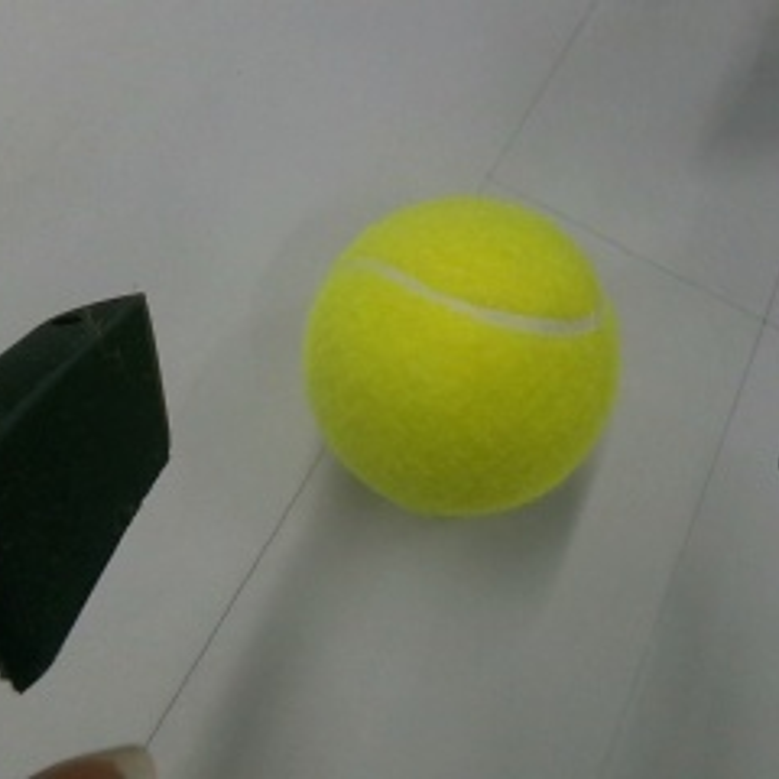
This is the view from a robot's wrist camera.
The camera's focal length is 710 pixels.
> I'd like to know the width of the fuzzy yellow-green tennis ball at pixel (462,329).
I'd say 60 mm.
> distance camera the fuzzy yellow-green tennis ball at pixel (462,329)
That's 121 mm.
